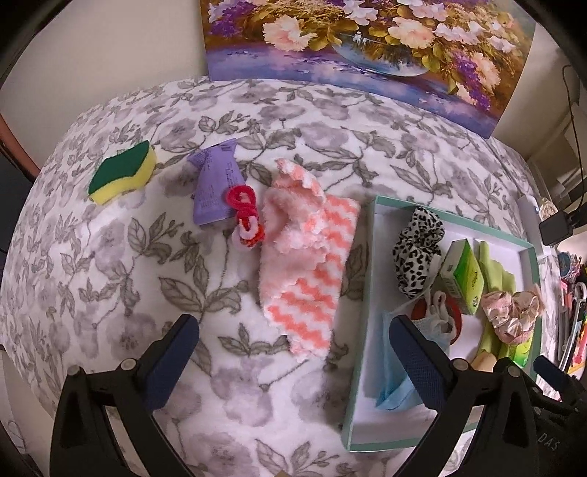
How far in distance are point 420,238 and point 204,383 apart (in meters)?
0.24

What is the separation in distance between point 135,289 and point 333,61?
437mm

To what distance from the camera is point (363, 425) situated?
0.506 ft

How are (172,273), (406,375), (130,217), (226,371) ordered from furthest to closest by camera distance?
(130,217) > (172,273) > (226,371) > (406,375)

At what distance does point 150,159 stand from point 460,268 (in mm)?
363

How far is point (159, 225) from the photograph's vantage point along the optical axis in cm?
21.9

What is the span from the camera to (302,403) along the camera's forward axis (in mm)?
164

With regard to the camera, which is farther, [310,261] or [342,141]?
[342,141]

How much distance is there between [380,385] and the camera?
0.17 metres

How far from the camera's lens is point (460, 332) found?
0.17 metres

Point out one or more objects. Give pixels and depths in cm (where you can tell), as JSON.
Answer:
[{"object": "green-yellow sponge", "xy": [122, 172], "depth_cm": 20.5}, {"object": "flower painting", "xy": [367, 47]}, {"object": "pink-and-white zigzag cloth", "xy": [304, 272], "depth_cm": 19.0}, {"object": "red hair tie", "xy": [243, 213]}, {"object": "purple tube", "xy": [216, 186], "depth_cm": 21.0}]

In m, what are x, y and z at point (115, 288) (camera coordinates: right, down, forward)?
(-0.198, 0.040, 0.192)

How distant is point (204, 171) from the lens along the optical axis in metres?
0.21

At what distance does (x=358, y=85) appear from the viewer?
0.31m

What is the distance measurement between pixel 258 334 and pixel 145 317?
117 mm

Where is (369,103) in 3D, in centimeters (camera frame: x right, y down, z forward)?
(12.7, -24.6, 29.8)

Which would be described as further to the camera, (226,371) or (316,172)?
(316,172)

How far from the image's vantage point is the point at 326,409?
0.532 feet
